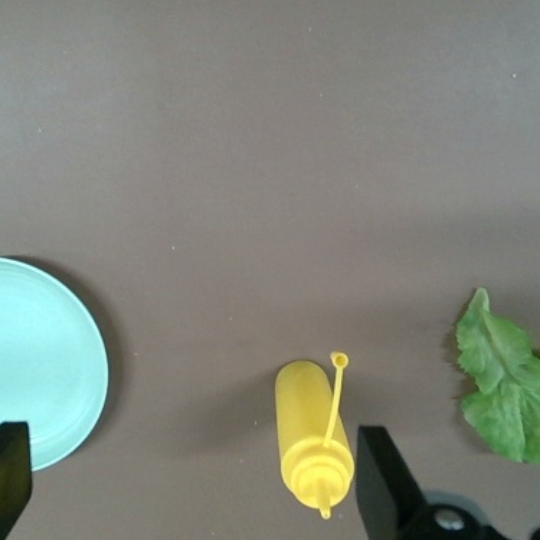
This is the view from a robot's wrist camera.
Prompt: If a right-to-left scan line sweeps across the photo, does it pass the gripper after or before the leaf? Format: JSON
Response: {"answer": "after"}

Prompt: If I push the leaf from its right side, will it move toward the centre or away from the centre of the photo? Format: JSON
Response: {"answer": "toward the centre"}

